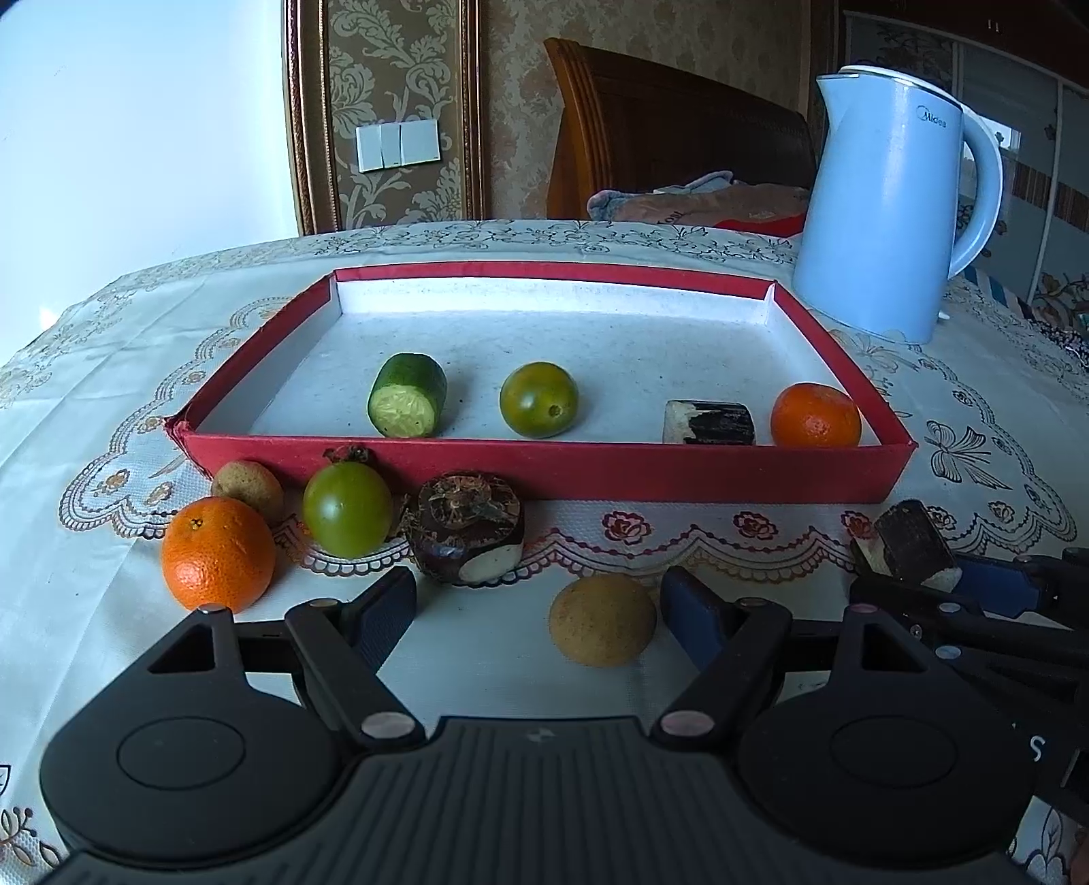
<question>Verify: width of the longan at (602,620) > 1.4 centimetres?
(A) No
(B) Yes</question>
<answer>B</answer>
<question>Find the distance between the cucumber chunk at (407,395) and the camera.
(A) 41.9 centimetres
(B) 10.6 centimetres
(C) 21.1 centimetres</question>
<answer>C</answer>
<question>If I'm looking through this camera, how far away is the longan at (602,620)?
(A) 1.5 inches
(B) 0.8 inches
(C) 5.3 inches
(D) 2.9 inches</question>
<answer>C</answer>
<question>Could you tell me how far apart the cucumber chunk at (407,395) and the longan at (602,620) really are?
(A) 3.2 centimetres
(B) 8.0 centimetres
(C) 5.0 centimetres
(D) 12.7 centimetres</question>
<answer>D</answer>
